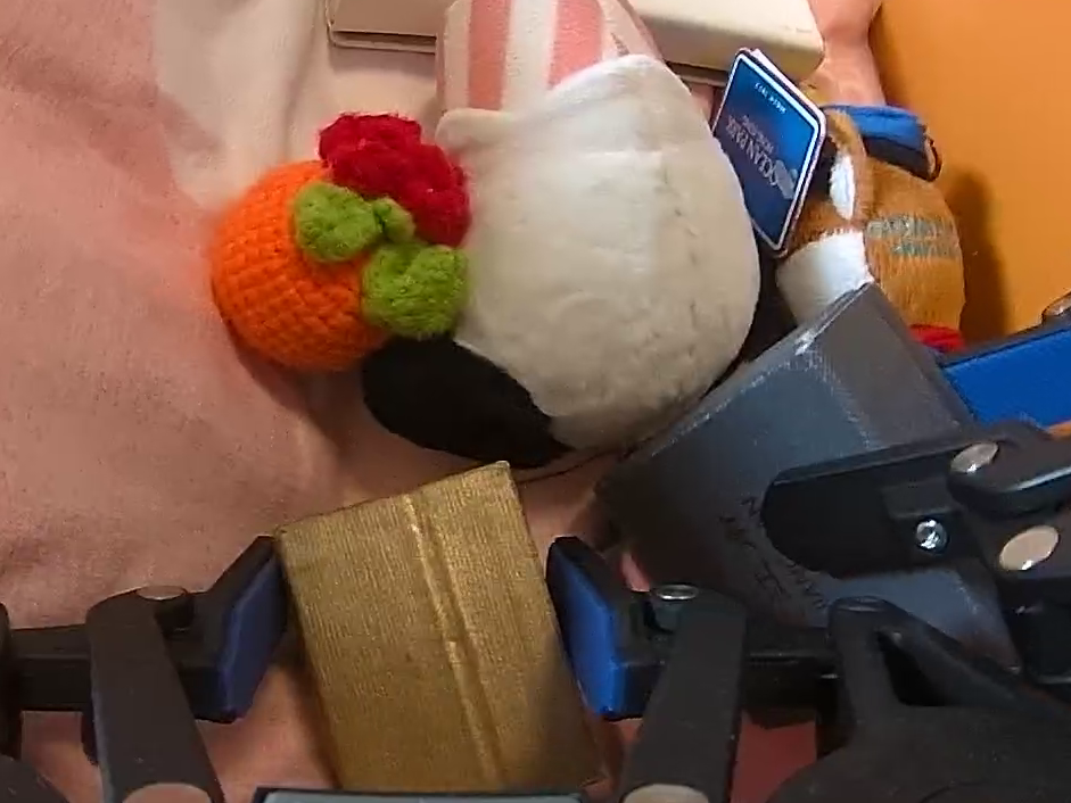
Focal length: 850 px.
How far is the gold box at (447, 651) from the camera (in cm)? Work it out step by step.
True span ≈ 3.9 cm
Endpoints: (315, 690), (554, 620)
Span in the image = √((554 − 315)² + (690 − 620)²) = 249 px
Depth = focal length × true span / span in the image = 850 × 3.9 / 249 = 13.3 cm
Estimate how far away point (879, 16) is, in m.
0.264
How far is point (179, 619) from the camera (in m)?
0.103
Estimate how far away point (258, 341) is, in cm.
16.3
